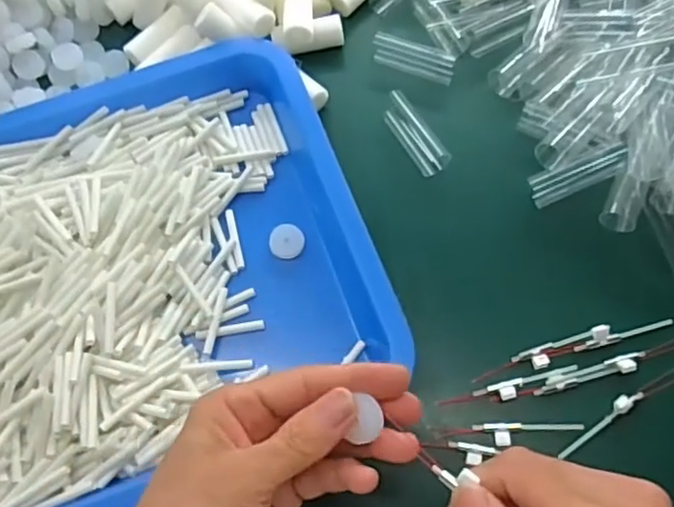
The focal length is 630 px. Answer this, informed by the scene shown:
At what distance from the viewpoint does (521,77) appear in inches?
16.20

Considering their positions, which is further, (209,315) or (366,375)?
(209,315)

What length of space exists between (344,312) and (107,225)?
0.152m

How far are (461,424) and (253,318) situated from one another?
135 millimetres

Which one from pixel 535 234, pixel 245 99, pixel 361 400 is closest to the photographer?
pixel 361 400

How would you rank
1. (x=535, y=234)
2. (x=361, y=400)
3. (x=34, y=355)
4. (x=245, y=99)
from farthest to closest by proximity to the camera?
(x=245, y=99)
(x=535, y=234)
(x=34, y=355)
(x=361, y=400)

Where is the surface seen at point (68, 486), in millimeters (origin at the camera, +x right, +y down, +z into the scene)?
(-141, 122, 329)

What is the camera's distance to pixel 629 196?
0.379 meters

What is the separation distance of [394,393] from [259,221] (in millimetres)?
167

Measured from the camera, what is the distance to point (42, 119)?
0.410m

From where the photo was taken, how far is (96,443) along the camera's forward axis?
0.332 metres

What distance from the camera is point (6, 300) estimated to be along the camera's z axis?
35.9 centimetres

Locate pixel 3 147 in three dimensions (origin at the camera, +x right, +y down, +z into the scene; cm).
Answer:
(-21.6, -6.9, 40.7)

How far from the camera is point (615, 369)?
13.86 inches

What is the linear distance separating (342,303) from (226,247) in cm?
8.0

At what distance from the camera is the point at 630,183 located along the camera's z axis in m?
0.381

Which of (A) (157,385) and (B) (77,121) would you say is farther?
(B) (77,121)

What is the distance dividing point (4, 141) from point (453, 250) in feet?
0.981

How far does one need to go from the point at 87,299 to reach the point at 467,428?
22.6 centimetres

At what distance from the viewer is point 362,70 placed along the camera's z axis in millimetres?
447

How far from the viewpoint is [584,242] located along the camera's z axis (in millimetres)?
382

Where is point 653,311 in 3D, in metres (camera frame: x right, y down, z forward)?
(0.183, 0.033, 0.363)

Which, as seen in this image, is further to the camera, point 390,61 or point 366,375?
point 390,61
